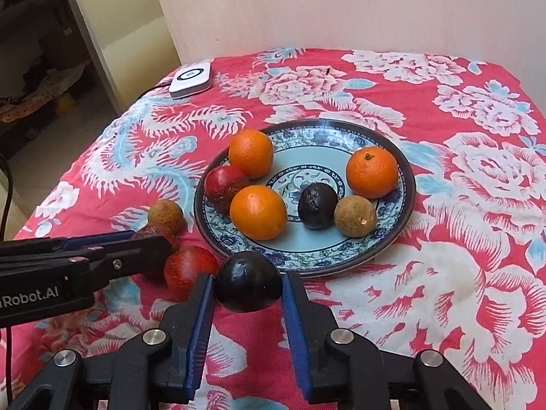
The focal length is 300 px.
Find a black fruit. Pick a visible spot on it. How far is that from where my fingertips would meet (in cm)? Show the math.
Where the fingertips would meet: pixel (253, 285), depth ≈ 12.9 cm
Black fruit: pixel (248, 281), depth ≈ 11.4 cm
Ahead = object depth - fingertip depth = 11.4 - 12.9 = -1.5 cm
Right of the fingertips ≈ -0.2 cm
Down from the fingertips ≈ -0.6 cm
Total distance = √(ahead² + right² + down²) = √((-1.5)² + (-0.2)² + (-0.6)²) = 1.6 cm
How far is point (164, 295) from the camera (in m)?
0.172
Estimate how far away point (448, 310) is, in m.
0.122
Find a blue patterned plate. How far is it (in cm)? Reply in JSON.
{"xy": [401, 226], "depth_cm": 15.0}
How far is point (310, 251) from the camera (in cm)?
16.8
